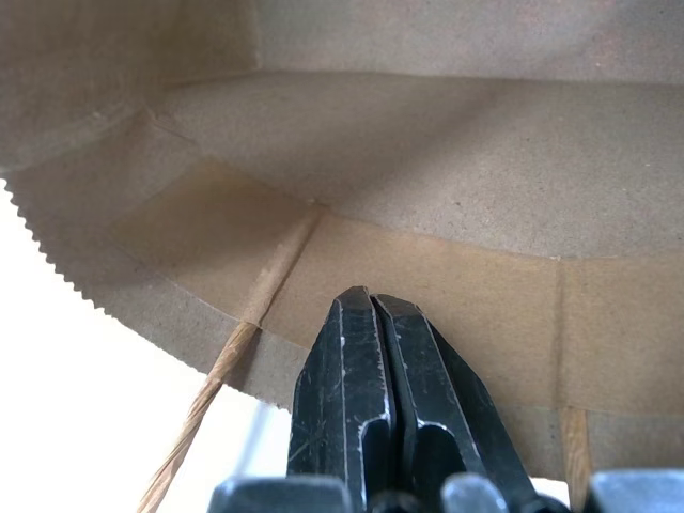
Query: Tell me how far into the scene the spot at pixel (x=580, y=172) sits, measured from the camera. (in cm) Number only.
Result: 13.0
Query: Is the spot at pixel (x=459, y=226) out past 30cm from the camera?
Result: No
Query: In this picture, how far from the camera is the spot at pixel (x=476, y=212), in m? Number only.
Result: 0.132
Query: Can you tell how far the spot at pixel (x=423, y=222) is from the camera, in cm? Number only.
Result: 13.4
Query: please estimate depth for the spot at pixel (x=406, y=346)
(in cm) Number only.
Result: 7.1
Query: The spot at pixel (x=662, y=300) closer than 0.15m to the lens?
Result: Yes
